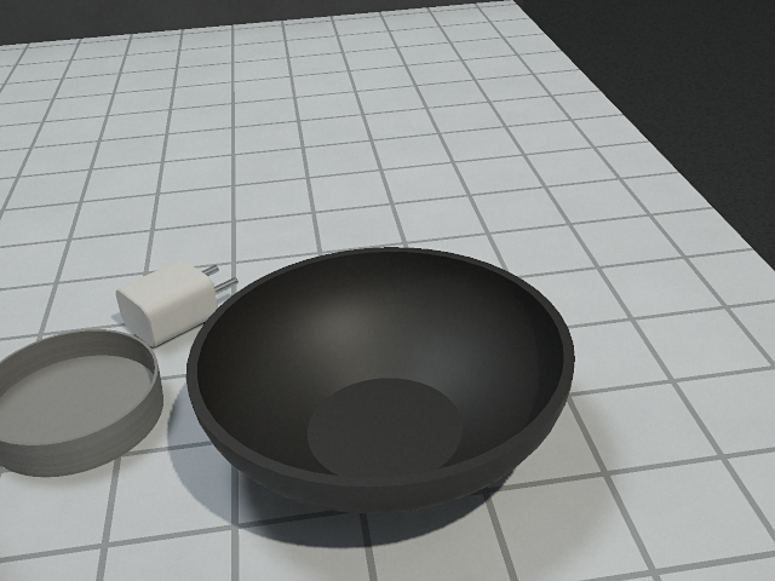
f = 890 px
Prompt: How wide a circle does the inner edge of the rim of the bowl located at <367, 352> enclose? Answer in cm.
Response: around 15 cm

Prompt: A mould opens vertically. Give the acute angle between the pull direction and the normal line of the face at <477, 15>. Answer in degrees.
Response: around 0°

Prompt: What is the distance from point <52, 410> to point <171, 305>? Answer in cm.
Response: around 8 cm

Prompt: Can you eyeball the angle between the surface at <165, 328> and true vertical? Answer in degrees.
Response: around 1°

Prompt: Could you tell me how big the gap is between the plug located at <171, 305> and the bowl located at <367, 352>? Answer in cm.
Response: around 5 cm

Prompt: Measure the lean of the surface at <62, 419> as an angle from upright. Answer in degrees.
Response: around 90°

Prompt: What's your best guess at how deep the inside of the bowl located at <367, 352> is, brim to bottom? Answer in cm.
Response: around 5 cm

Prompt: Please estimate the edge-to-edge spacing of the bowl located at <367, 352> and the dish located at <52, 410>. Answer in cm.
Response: around 3 cm

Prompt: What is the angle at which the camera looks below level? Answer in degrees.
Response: around 34°

